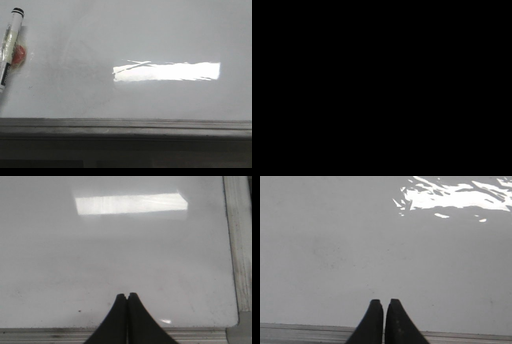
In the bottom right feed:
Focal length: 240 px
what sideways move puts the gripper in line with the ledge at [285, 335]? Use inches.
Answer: 2.4 in left
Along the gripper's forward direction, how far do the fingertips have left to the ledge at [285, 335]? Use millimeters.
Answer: approx. 26 mm
